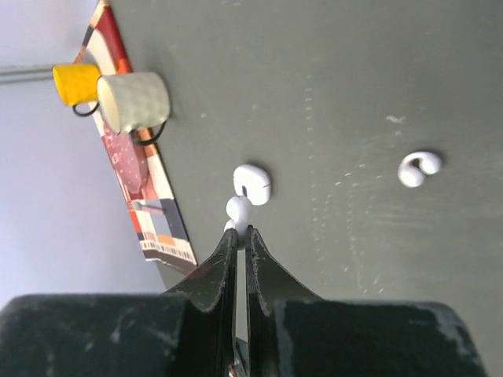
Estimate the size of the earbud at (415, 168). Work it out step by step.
Physical size ~ 2.9 cm
Endpoints: (400, 180), (434, 155)
Size in pixels = sqrt((434 - 400)**2 + (180 - 155)**2) = 42 px
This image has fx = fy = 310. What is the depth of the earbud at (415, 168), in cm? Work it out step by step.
Distance from the camera = focal length * physical size / size in pixels = 310 * 2.9 / 42 = 21.4 cm
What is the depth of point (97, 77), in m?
0.693
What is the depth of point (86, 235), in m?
0.830
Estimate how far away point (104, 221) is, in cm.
85.7
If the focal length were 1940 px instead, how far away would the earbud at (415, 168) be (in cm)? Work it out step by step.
Distance from the camera = focal length * physical size / size in pixels = 1940 * 2.9 / 42 = 134.0 cm
